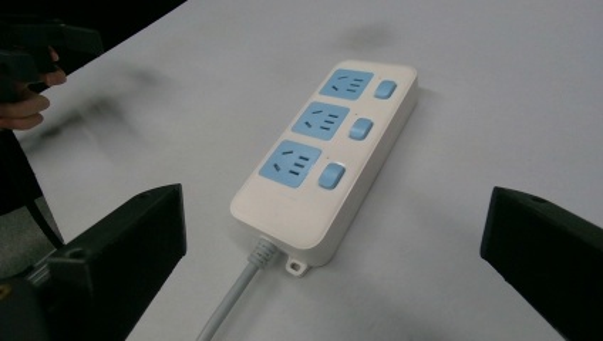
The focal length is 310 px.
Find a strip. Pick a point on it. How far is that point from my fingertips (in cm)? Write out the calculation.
Where the fingertips would meet: at (325, 188), depth ≈ 11.2 cm
Strip: at (330, 155), depth ≈ 20.4 cm
Ahead = object depth − fingertip depth = 20.4 − 11.2 = 9.2 cm
Right of the fingertips ≈ 1.1 cm
Down from the fingertips ≈ -1.6 cm
Straight-line distance = √(ahead² + right² + down²) = √(9.2² + 1.1² + (-1.6)²) = 9.4 cm
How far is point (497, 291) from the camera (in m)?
0.156
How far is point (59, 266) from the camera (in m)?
0.056
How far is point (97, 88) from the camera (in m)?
0.452
